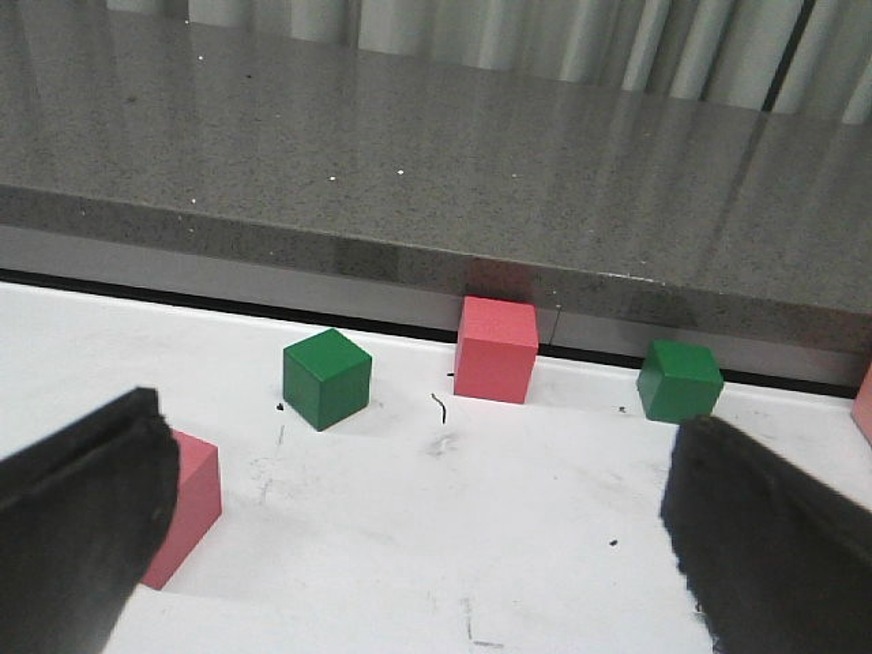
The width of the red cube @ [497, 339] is 6.0 cm.
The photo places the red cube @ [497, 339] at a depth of 51.3 cm.
